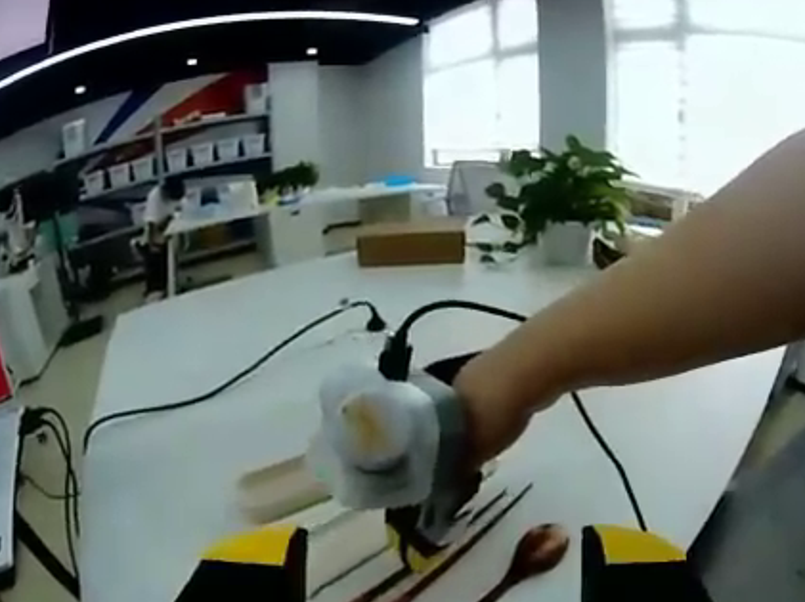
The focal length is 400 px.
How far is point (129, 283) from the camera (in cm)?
377.1
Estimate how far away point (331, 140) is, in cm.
486.2
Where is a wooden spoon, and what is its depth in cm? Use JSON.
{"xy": [542, 545], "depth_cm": 29.5}
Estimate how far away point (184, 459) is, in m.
0.392
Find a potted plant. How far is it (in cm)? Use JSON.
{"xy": [572, 195], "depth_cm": 100.4}
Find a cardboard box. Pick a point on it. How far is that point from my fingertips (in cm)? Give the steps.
Where the fingertips would meet: at (449, 501), depth: about 12.4 cm
Cardboard box: at (423, 239), depth: about 104.3 cm
Ahead = object depth - fingertip depth = 104.3 - 12.4 = 91.9 cm
Right of the fingertips: about -8.6 cm
Down from the fingertips: about -33.0 cm
Straight-line distance = sqrt(ahead^2 + right^2 + down^2) = sqrt(91.9^2 + (-8.6)^2 + (-33.0)^2) = 98.0 cm
